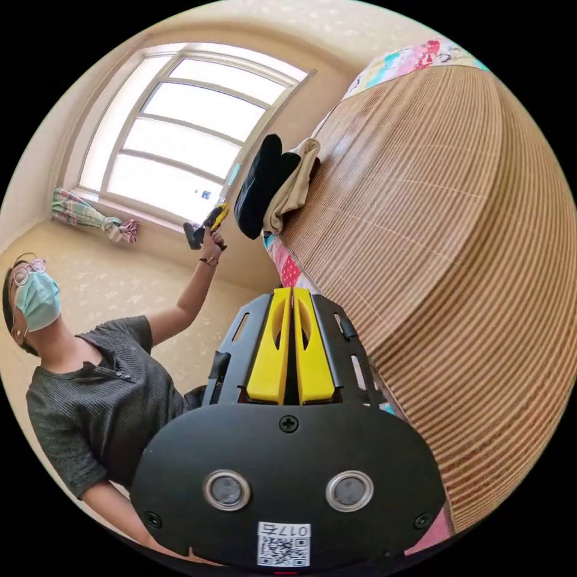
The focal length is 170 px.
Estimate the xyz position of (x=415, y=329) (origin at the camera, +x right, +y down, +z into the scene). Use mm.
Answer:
(137, 36, 152)

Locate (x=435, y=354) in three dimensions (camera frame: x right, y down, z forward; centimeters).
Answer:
(14.5, 5.8, 12.4)

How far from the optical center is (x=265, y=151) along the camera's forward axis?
45.2 cm

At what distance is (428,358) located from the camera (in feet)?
0.42

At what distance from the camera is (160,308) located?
1042 millimetres

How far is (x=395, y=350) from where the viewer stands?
0.16 metres

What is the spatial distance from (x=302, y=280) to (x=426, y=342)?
11.35 inches

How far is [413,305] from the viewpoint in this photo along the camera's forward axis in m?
0.16

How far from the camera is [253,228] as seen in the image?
0.62 m

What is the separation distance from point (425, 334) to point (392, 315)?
0.05m

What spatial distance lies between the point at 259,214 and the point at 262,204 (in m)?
0.04

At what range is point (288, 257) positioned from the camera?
48.9 centimetres

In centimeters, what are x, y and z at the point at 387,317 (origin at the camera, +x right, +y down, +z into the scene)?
(12.3, 2.5, 18.8)

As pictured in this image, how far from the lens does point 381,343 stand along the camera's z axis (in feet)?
0.60

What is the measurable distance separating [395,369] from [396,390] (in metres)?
0.03

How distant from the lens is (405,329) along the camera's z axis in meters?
0.16
